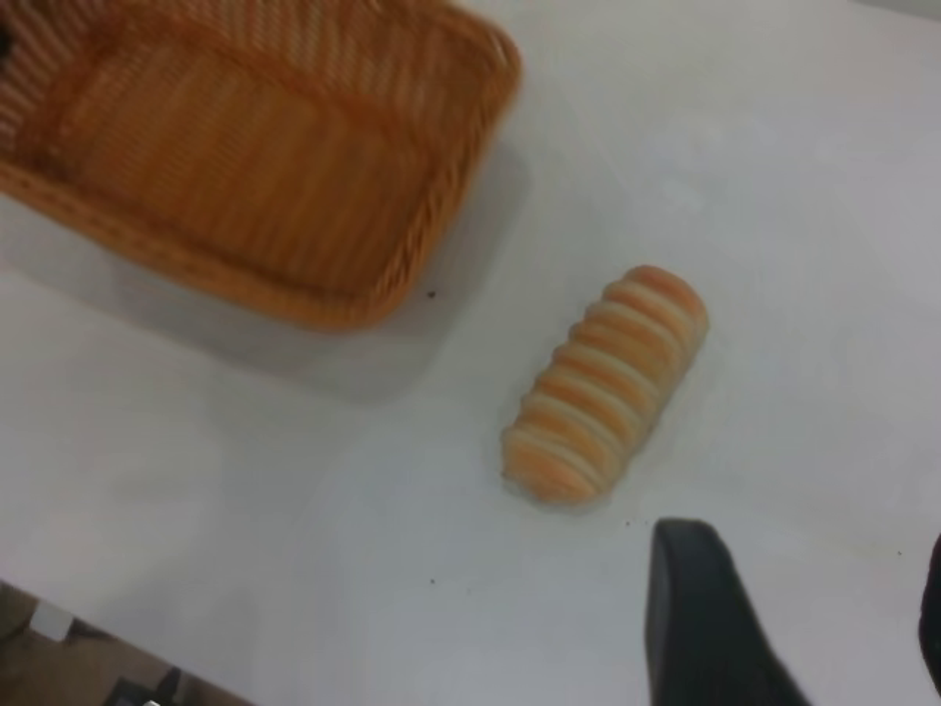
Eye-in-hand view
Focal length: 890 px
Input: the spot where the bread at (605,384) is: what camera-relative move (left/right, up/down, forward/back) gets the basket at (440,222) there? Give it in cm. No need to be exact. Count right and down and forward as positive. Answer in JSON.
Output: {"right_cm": 8, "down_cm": 8, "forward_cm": 0}
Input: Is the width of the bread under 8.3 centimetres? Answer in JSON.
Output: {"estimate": true}
